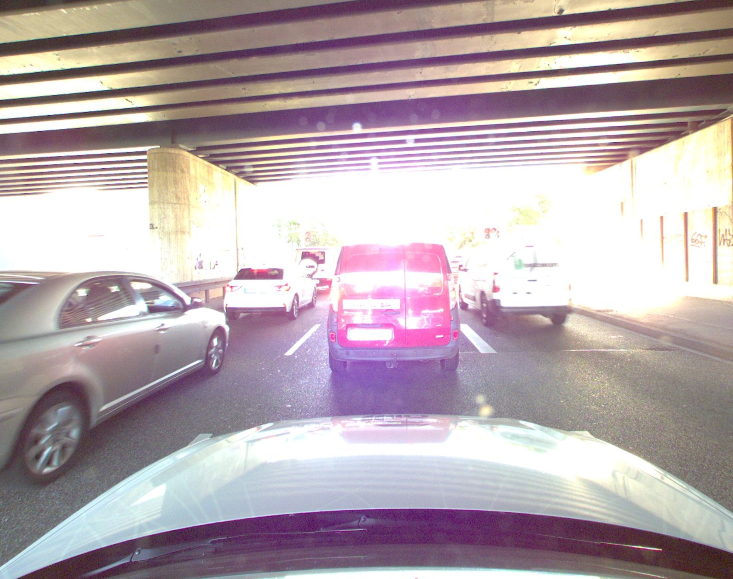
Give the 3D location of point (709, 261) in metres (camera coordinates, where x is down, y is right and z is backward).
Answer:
(-0.76, 9.27, -10.60)

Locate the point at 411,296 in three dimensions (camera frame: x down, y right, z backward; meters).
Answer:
(0.07, 0.57, -5.19)

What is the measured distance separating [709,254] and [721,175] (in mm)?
2045

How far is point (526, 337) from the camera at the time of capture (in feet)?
25.1

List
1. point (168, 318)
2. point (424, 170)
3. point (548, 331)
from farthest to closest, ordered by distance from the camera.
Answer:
point (424, 170) → point (548, 331) → point (168, 318)

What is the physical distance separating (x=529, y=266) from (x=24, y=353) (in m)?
7.64

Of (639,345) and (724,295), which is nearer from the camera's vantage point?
(639,345)

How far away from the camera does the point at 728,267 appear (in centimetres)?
996

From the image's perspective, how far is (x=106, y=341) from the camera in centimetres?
355

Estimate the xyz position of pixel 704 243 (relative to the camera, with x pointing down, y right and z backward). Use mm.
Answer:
(-1255, 9220, -10664)

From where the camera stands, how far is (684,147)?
438 inches

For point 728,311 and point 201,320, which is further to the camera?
point 728,311

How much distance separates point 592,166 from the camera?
58.6 ft

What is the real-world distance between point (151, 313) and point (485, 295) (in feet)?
22.4

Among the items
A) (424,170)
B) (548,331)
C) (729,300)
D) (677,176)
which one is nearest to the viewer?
(548,331)

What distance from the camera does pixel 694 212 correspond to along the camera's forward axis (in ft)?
35.8

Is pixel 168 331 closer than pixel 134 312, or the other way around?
pixel 134 312

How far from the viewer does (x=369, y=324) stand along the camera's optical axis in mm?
5253

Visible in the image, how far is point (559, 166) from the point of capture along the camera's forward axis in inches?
683

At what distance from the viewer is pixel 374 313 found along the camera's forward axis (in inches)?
206

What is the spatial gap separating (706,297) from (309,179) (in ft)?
51.7

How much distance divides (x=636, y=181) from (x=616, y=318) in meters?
7.61

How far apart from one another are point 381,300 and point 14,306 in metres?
3.43
